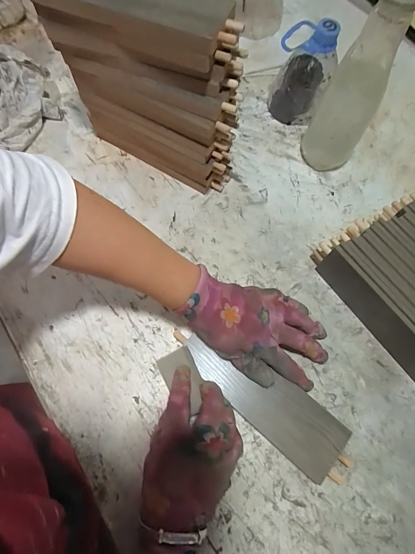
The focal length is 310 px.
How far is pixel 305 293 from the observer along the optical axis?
406mm

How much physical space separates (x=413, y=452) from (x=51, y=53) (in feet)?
2.75

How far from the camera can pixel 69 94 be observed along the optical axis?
21.35 inches

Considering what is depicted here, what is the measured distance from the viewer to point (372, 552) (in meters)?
0.31

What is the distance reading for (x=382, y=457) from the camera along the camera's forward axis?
1.123ft

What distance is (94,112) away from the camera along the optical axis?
442 millimetres

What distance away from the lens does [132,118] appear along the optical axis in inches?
16.04

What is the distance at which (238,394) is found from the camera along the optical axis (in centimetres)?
35.9

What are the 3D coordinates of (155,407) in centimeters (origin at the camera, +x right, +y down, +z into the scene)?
(-6.0, 15.0, 35.2)

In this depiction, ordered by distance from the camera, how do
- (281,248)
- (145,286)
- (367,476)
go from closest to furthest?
(145,286) → (367,476) → (281,248)

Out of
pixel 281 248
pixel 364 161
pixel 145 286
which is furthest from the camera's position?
pixel 364 161

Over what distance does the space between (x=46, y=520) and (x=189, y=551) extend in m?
0.13

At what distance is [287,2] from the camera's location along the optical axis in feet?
1.74

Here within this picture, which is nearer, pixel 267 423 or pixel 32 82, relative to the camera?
pixel 267 423

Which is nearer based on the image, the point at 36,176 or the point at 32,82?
the point at 36,176

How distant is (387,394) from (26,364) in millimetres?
433

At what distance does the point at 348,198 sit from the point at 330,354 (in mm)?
233

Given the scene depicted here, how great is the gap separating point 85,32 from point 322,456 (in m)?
0.52

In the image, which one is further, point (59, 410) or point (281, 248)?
point (281, 248)

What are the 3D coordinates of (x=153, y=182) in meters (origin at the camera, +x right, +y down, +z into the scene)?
(-0.081, -0.142, 0.463)

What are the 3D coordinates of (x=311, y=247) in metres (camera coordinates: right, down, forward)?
(0.144, -0.041, 0.427)

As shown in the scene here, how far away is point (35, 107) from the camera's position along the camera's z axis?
47.4 cm

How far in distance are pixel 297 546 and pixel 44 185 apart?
41.0cm
